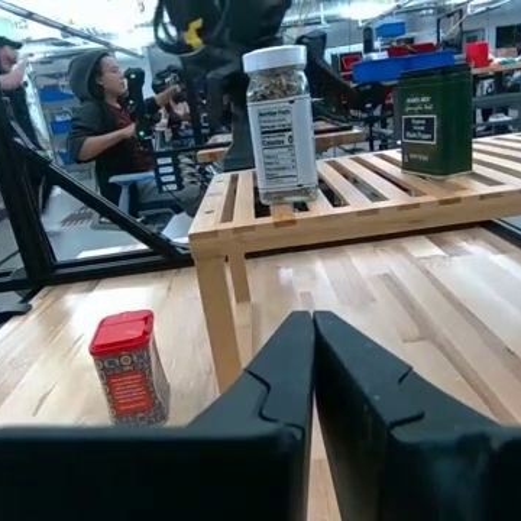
<question>How far ahead along the tool axis is the jar near column 274, row 64 from the TCP?</question>
<answer>About 0.27 meters along the axis.</answer>
<question>My fingers vs the red container near column 122, row 348: how far apart, left to right?</question>
<answer>Maybe 0.12 meters left.</answer>
<question>How far in front of the tool tip does the red container near column 122, row 348 sit along the gripper's pointing direction, ignoring sideways offset?</question>
<answer>0.22 meters ahead.</answer>
